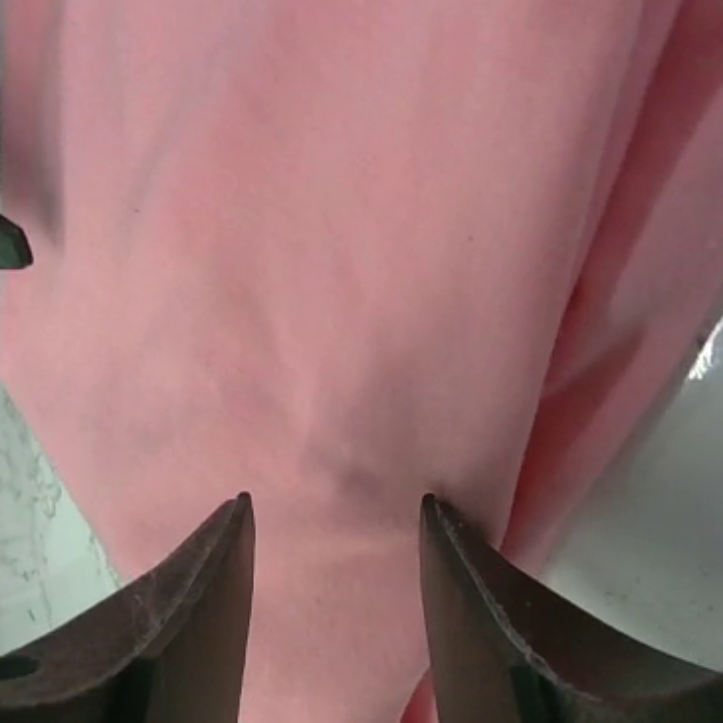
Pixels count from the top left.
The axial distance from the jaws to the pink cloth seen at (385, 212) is 36 millimeters.
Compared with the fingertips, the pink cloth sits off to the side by 9 millimeters to the right.
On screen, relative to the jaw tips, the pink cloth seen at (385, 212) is higher.
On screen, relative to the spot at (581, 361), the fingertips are lower.
